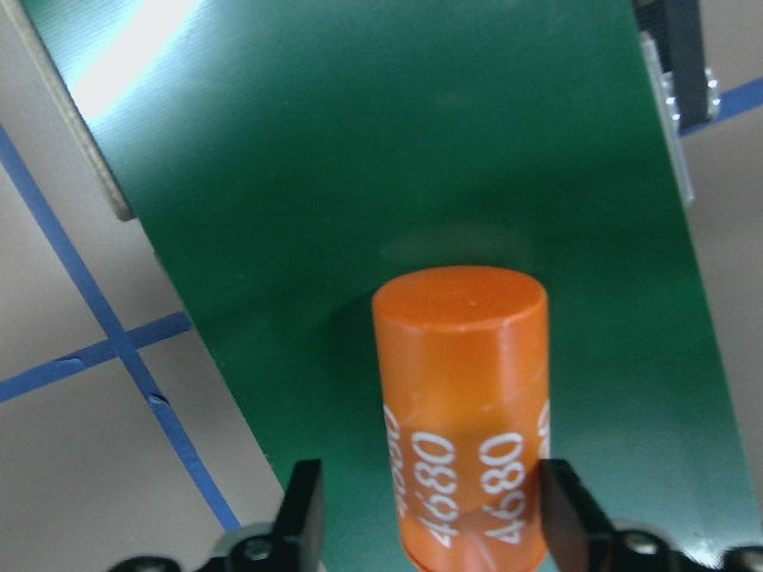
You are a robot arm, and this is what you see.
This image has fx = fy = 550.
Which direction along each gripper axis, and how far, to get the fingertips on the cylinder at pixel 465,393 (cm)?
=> 0.7 right, 3.5 up and 2.5 back
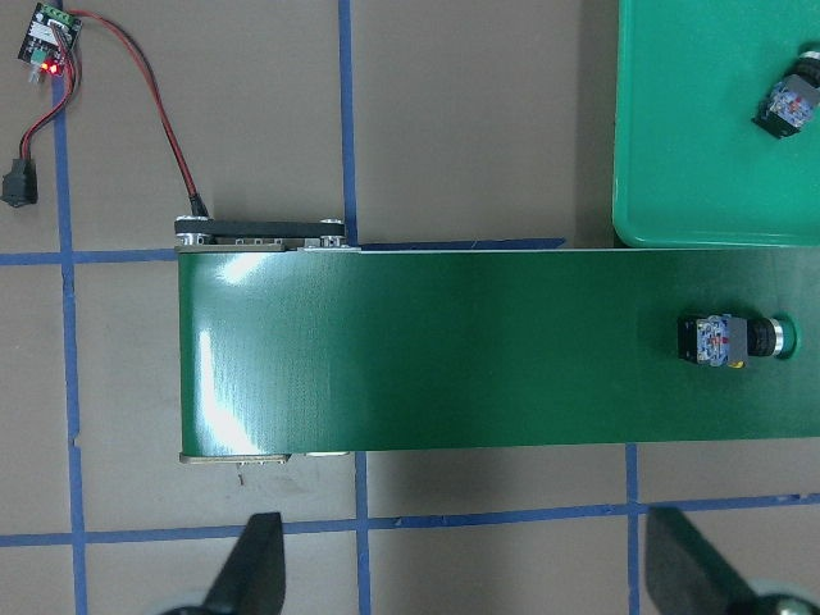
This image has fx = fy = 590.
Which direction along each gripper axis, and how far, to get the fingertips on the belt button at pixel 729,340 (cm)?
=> 21.7 right, 0.4 up and 27.9 forward
